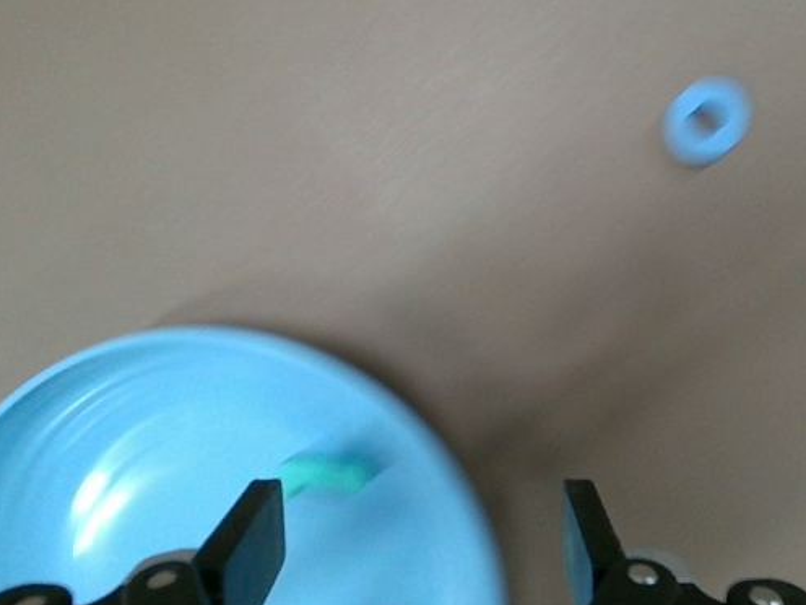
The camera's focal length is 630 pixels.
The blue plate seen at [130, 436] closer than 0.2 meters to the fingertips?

Yes.

